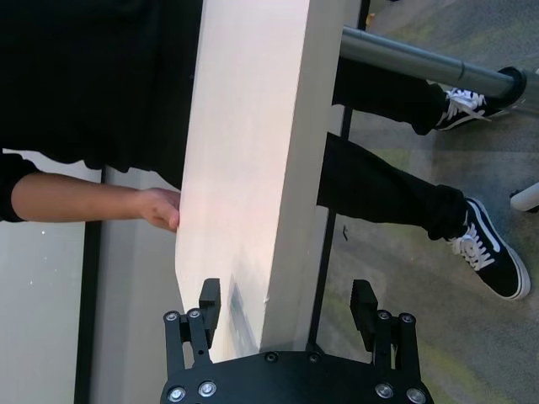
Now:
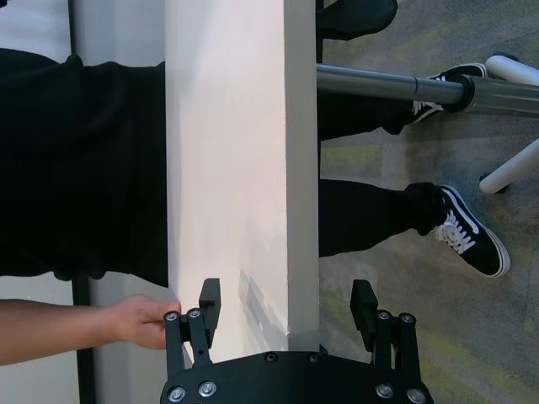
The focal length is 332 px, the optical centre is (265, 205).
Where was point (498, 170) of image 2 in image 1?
[532, 186]
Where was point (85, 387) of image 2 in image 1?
[81, 350]
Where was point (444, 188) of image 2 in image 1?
[469, 200]
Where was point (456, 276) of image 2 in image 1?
[470, 294]
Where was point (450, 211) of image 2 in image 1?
[471, 224]
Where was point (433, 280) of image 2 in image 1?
[444, 295]
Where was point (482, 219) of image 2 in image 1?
[505, 237]
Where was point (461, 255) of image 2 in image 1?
[477, 272]
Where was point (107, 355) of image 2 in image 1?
[106, 322]
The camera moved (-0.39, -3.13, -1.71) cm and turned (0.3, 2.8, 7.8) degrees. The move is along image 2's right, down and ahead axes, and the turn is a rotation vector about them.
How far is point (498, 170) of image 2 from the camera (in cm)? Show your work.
Match in image 1: (532, 186)
Lens distortion: small
Corrected for the turn = (532, 186) rotated by (-0.3, -2.8, -7.8) degrees = (502, 155)
Parallax in y = 155 - 170 = -15 px
Pixels from centre = 155 - 205 = -50 px
Depth = (focal length * move down - pixels from centre * move ahead) / parallax = (332 * (-3.13) - (-50) * (-1.71)) / (-15) = (-1039.16 - 85.5) / (-15) = -1124.66 / (-15) = 75.0 cm
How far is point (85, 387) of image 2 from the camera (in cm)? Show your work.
Match in image 1: (81, 350)
Lens distortion: small
Corrected for the turn = (81, 350) rotated by (-0.3, -2.8, -7.8) degrees = (81, 382)
Parallax in y = 382 - 387 = -5 px, too small to triangulate
Depth by eye: about 123.8 cm
